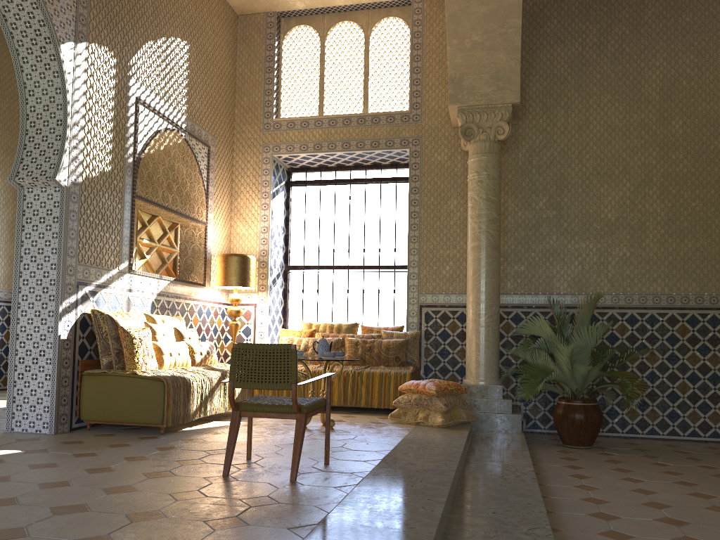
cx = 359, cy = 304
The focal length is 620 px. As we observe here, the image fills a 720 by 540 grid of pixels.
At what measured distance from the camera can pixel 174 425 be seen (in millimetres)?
8776

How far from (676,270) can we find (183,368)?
845cm

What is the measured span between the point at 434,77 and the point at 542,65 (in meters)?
2.00

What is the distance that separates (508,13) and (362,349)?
609cm

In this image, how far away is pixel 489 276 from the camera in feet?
35.1

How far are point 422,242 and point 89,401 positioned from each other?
6544 mm

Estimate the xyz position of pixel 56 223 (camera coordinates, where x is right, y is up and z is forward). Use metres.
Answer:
(-3.83, 1.03, 7.86)

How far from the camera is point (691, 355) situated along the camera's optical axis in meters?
10.8

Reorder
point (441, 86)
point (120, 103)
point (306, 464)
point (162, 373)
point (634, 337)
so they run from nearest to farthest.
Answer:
1. point (306, 464)
2. point (162, 373)
3. point (120, 103)
4. point (634, 337)
5. point (441, 86)

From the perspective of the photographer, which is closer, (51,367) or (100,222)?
(51,367)

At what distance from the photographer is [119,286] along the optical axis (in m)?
9.02

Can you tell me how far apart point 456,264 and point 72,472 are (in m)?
7.87

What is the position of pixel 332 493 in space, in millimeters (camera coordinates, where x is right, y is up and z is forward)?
(-226, -1536, 5056)

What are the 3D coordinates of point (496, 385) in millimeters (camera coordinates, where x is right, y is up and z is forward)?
(2292, -1362, 10486)

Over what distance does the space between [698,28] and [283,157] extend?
8.01 meters

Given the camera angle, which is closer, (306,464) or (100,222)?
(306,464)

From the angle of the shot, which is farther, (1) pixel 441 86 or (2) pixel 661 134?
(1) pixel 441 86

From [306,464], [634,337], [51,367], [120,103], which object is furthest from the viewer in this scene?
[634,337]

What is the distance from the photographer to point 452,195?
11.8 metres

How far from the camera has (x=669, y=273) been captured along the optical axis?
10912 millimetres

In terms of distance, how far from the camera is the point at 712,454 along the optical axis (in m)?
9.46

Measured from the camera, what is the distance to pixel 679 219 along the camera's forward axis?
10.9 metres

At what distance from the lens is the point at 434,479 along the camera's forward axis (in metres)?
5.71
